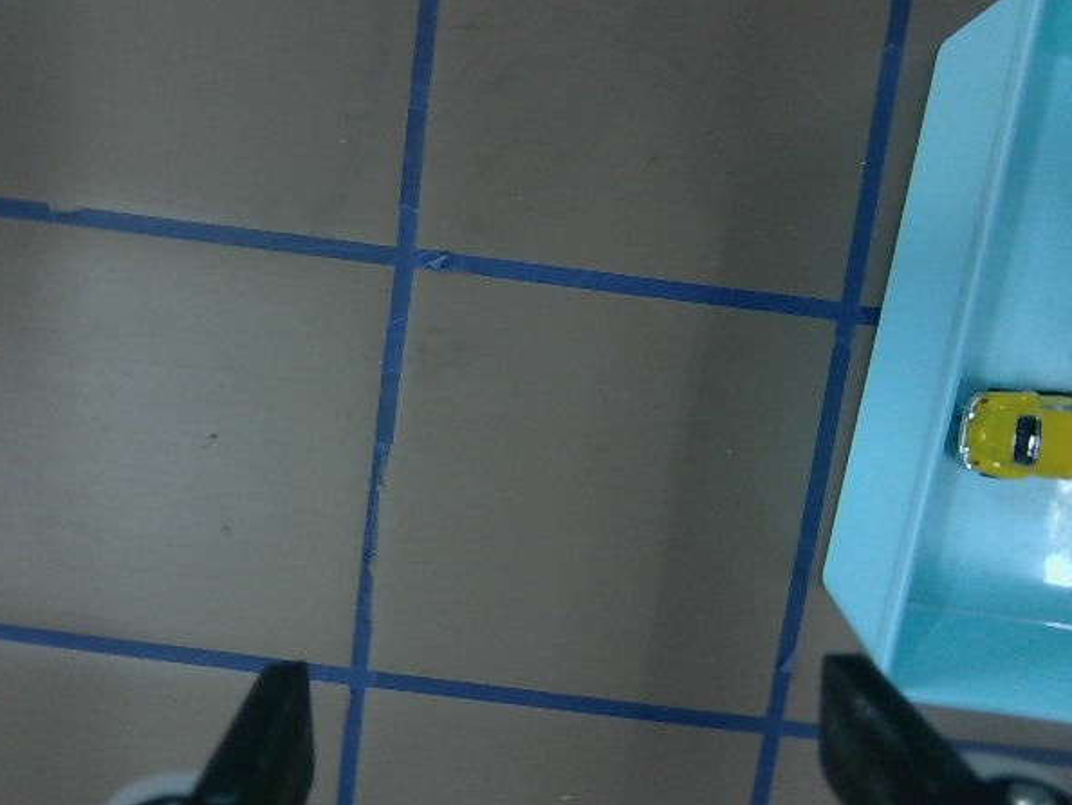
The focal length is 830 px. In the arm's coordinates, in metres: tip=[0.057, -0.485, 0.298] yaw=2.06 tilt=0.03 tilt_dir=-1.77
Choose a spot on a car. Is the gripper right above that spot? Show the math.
Car: pixel (1013, 432)
Spot straight below the gripper: (535, 439)
Error right in the image ≈ 0.242 m
Error up in the image ≈ 0.005 m
Image right, in the arm's axes = (cos(yaw), sin(yaw)) = (cos(2.06), sin(2.06)) = (-0.470, 0.883)
Image up, in the arm's axes = (-sin(yaw), cos(yaw)) = (-0.883, -0.470)
Move = error right × image right + error up × image up = 0.242 × (-0.470, 0.883) + 0.005 × (-0.883, -0.470) = (-0.118, 0.211) m
Goal = tip + move = (0.057, -0.485) + (-0.118, 0.211) = (-0.061, -0.274) m
Distance to move = √((-0.118)² + 0.211²) = 0.242 m
Lined up (within 0.02 m)? 0.242 ≥ 0.02, so no
